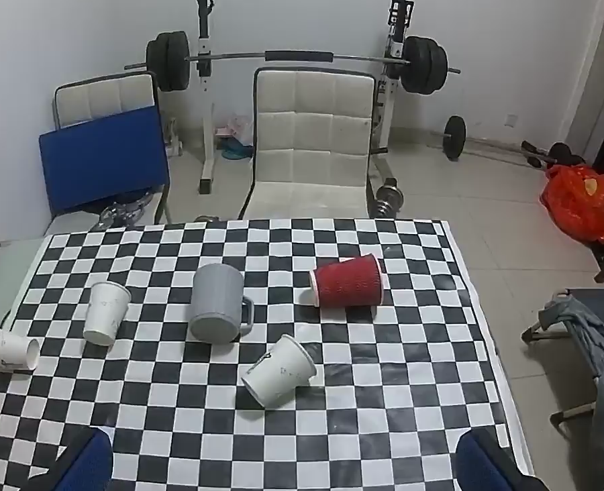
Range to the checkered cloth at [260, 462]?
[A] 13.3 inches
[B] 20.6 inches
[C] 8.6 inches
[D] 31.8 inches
[B]
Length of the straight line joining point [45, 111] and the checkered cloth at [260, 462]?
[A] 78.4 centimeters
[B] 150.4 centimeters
[B]
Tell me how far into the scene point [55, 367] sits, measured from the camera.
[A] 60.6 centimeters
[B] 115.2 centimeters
[A]
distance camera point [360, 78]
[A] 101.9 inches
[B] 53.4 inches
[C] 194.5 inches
[B]
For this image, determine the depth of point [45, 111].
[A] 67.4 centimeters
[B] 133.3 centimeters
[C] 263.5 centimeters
[B]
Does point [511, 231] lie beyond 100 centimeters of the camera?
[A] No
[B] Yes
[B]
